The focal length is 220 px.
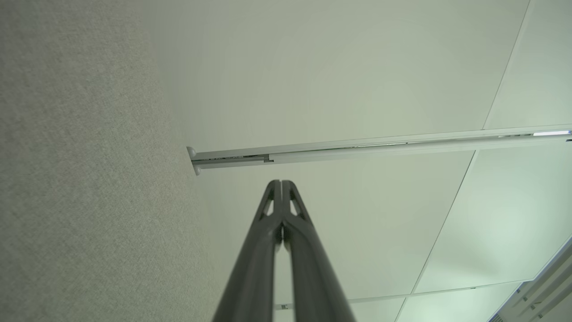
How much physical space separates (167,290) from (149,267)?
0.156ft

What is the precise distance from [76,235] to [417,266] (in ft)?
4.177

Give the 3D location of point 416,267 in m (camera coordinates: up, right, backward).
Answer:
(-0.472, 0.639, -1.055)

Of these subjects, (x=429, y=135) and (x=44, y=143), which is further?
(x=429, y=135)

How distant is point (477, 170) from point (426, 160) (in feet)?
0.694

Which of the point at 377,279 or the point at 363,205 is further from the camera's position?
the point at 377,279

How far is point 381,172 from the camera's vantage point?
797 millimetres

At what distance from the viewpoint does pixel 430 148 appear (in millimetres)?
724

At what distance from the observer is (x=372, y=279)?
1084mm

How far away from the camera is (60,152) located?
0.464 ft

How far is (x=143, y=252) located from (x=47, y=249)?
9.4 cm

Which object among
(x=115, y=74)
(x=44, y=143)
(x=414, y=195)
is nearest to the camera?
(x=44, y=143)

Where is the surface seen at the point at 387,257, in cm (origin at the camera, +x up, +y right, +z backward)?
(-39.9, 46.8, -100.2)

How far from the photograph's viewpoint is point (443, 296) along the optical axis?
1.186 meters

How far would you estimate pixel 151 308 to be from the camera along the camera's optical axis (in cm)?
21.2

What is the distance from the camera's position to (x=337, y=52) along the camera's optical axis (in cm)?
59.9

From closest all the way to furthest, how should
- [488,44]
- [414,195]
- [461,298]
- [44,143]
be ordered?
[44,143] < [488,44] < [414,195] < [461,298]

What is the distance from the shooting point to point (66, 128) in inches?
5.83

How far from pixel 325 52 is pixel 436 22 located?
0.301 metres

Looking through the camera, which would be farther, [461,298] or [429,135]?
[461,298]

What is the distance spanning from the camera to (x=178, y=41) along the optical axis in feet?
1.856

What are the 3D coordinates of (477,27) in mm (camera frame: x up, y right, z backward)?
(383, 512, -552)

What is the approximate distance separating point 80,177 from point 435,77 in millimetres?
793
